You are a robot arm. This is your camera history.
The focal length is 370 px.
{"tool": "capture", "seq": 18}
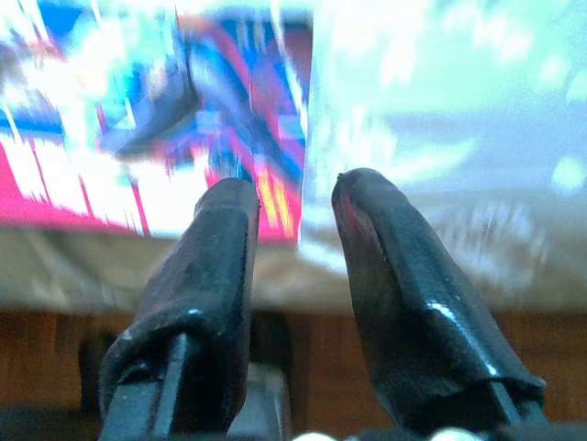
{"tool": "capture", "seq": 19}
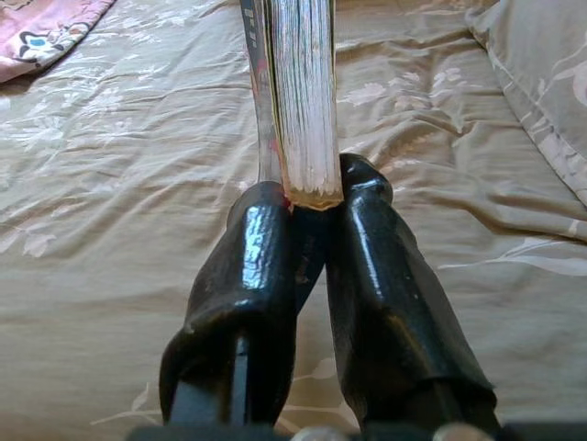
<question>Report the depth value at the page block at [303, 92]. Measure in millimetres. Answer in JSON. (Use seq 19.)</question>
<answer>{"answer_mm": 76}</answer>
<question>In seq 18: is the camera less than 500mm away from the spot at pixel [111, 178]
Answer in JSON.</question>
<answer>{"answer": true}</answer>
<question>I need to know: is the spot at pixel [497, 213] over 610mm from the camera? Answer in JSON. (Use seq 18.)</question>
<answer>{"answer": false}</answer>
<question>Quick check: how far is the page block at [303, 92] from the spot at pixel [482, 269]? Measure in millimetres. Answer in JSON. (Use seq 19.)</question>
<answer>{"answer_mm": 304}</answer>
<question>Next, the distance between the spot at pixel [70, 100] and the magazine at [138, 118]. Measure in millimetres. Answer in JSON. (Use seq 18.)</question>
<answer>{"answer_mm": 46}</answer>
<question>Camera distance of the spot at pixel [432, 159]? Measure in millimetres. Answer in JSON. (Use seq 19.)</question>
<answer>{"answer_mm": 424}</answer>
